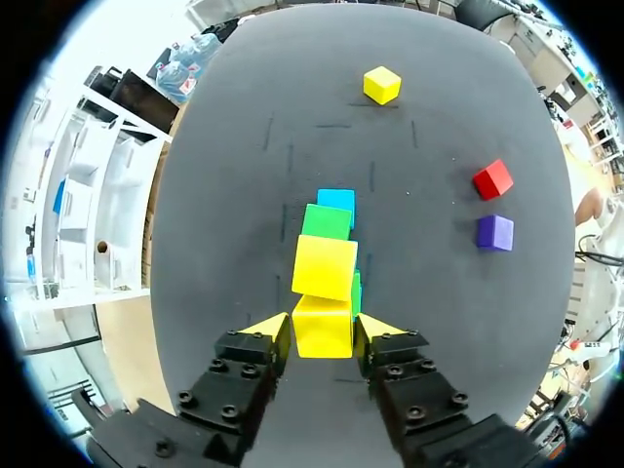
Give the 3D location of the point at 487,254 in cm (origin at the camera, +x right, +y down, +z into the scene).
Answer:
(17.5, 1.8, 16.5)

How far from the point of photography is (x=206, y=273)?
0.209 m

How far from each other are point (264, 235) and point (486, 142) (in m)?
0.284

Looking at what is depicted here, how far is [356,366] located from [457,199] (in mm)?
199

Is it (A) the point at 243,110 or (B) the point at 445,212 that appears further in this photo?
(A) the point at 243,110

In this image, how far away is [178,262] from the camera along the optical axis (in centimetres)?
21.6

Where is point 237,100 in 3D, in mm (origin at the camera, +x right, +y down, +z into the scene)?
(-117, -192, 222)

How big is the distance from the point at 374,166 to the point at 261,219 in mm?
125

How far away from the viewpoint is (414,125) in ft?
0.607

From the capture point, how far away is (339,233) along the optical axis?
0.131 metres

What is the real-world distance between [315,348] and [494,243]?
17.5cm

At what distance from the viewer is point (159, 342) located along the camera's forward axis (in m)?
0.216

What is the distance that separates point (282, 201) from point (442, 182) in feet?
0.540

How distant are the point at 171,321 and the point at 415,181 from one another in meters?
0.350

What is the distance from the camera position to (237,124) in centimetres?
21.8

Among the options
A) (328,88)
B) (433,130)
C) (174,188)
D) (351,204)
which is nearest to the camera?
(351,204)

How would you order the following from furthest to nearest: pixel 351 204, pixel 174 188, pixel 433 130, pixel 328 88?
1. pixel 174 188
2. pixel 328 88
3. pixel 433 130
4. pixel 351 204

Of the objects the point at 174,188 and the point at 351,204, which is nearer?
the point at 351,204

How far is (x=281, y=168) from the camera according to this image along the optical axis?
203 mm

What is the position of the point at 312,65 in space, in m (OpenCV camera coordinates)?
(-0.012, -0.239, 0.210)

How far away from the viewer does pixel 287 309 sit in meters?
0.193

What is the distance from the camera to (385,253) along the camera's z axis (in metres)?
0.183

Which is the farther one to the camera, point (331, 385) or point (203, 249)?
point (203, 249)
